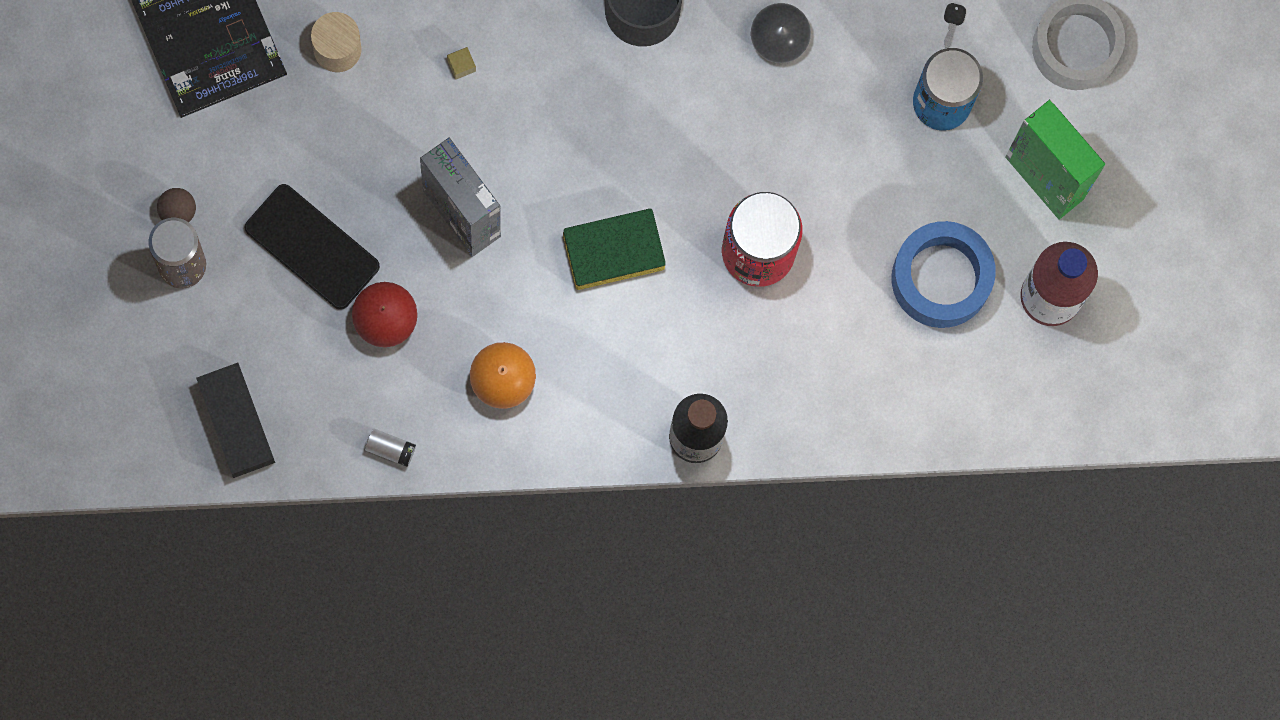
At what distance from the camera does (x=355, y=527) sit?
561.7cm

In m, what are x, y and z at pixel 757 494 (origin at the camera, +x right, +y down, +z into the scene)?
(0.153, 0.175, 5.640)

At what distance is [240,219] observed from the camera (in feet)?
15.691

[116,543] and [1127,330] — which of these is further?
[116,543]

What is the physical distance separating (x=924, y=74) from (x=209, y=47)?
31.14 inches

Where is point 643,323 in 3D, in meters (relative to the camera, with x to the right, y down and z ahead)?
(0.004, -0.040, 4.775)

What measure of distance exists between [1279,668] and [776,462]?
3.734 ft

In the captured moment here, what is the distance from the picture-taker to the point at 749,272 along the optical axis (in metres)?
4.714

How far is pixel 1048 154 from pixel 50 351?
1.107m

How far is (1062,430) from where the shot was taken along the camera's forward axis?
4768 millimetres

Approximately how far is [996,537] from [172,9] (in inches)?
56.14

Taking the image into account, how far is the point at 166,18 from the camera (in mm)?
4808

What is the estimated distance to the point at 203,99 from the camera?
4.793 m

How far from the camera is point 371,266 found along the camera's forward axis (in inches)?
187.77

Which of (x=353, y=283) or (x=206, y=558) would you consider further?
(x=206, y=558)

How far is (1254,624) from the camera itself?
5630 mm
